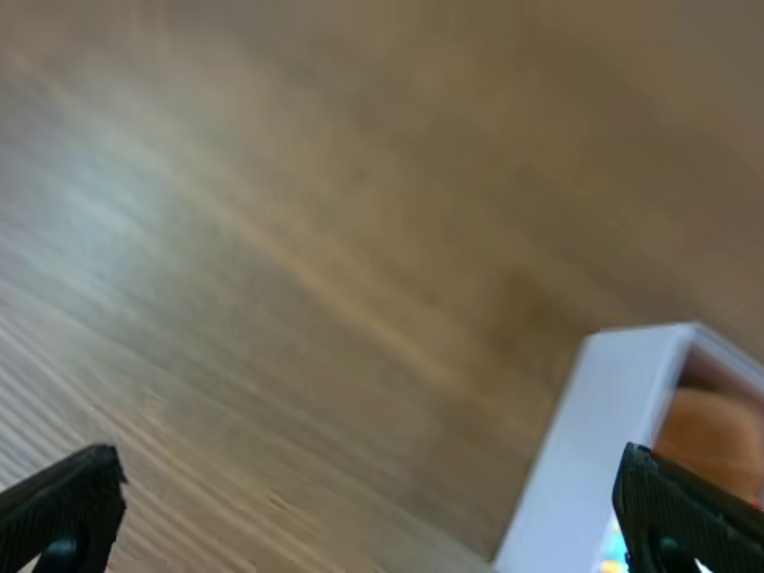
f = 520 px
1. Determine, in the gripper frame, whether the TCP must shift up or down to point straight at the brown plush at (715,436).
Down.
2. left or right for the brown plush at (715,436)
Right.
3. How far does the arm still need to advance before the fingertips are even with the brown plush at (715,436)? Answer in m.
0.184m.
